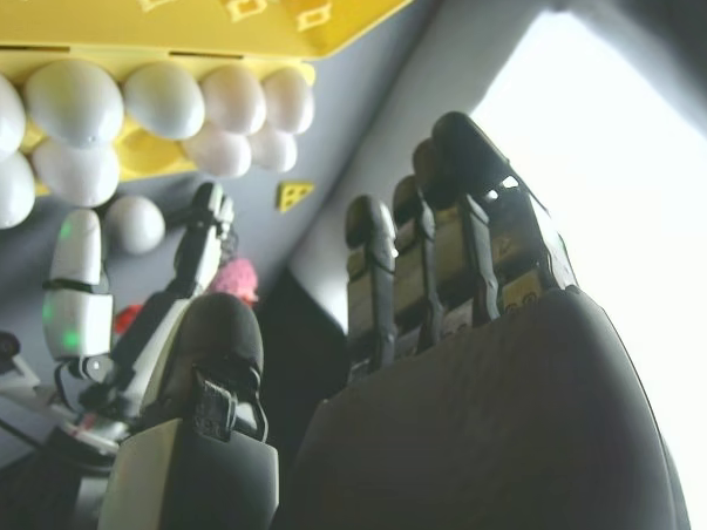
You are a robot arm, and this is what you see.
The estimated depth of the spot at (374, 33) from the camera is 32cm.
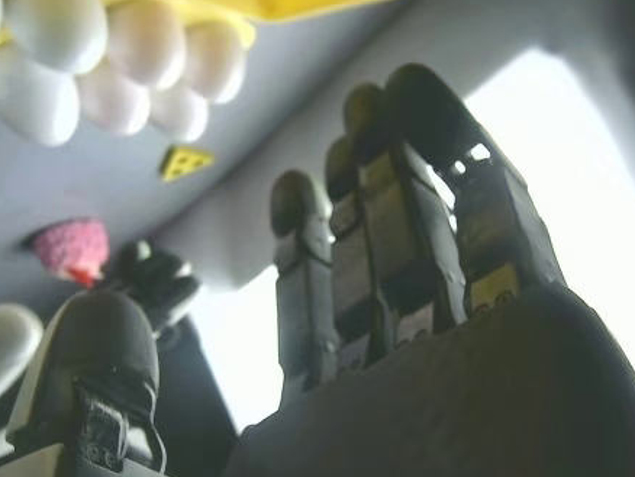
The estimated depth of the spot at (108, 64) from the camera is 23cm.
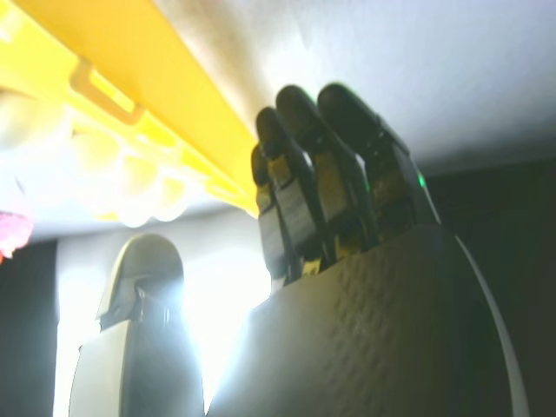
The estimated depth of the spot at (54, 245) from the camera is 51cm.
